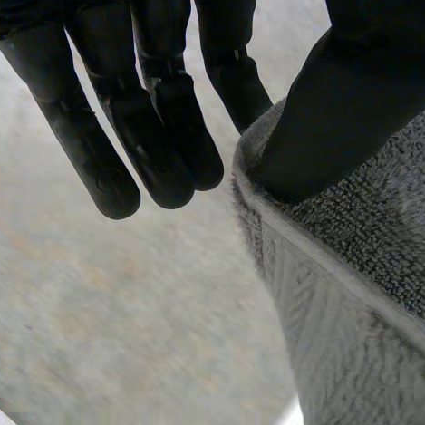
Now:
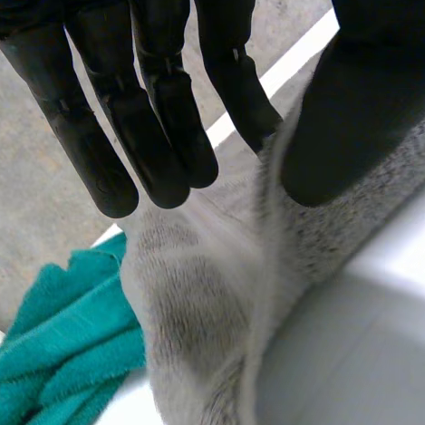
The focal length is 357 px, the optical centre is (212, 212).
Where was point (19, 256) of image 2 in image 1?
out of view
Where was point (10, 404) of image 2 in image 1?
out of view
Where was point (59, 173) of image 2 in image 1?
[219, 394]
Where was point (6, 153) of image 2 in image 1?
[177, 382]
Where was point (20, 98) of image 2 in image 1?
[186, 332]
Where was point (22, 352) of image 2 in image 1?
out of view
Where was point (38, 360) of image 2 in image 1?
out of view
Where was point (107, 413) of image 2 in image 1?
out of view
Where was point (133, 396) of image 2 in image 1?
out of view
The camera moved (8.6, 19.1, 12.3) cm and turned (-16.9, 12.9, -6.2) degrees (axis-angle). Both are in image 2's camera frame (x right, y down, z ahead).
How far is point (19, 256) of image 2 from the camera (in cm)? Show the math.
Same point in image 1: out of view, so can't triangulate
Estimated depth ≈ 58.5 cm
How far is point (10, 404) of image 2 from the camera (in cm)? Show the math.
Same point in image 1: out of view, so can't triangulate
Estimated depth ≈ 21.3 cm
